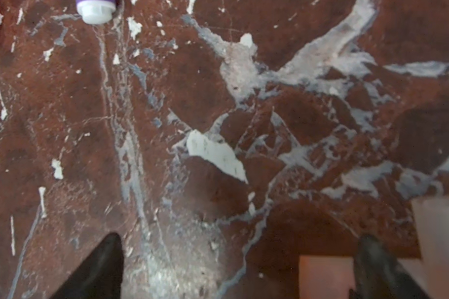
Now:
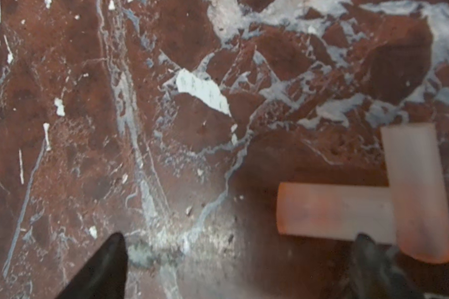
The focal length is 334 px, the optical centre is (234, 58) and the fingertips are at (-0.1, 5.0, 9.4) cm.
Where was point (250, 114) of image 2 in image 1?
[269, 182]
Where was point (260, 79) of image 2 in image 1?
[279, 143]
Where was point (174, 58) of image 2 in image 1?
[184, 118]
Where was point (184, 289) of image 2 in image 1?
out of view
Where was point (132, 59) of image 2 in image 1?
[139, 119]
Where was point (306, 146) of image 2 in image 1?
[331, 218]
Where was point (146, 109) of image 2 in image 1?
[154, 173]
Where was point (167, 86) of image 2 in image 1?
[176, 149]
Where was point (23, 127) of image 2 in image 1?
[16, 191]
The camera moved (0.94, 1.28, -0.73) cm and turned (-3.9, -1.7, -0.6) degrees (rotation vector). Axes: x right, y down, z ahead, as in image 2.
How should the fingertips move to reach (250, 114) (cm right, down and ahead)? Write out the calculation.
Match in image 1: (269, 182)
Lens distortion: small, but non-square pixels can throw off triangulation
Depth: about 12.8 cm
Right of the camera = (x - centre x) * depth / focal length = (250 - 234) * 12.8 / 334 = 0.6 cm
Down from the camera = (y - centre y) * depth / focal length = (114 - 58) * 12.8 / 334 = 2.1 cm
From the fingertips = (right, down, depth) - fingertips = (0.6, 2.1, 12.8) - (-0.1, 5.0, 9.4) = (0.7, -2.9, 3.4) cm
Between the fingers? no
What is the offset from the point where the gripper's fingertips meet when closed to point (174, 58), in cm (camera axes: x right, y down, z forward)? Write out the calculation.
Match in image 1: (184, 118)
Lens distortion: small, but non-square pixels can throw off triangulation
Depth: about 14.1 cm
Right of the camera = (x - centre x) * depth / focal length = (174 - 234) * 14.1 / 334 = -2.5 cm
Down from the camera = (y - centre y) * depth / focal length = (58 - 58) * 14.1 / 334 = 0.0 cm
From the fingertips = (right, down, depth) - fingertips = (-2.5, 0.0, 14.1) - (-0.1, 5.0, 9.4) = (-2.4, -5.0, 4.7) cm
Between the fingers? no
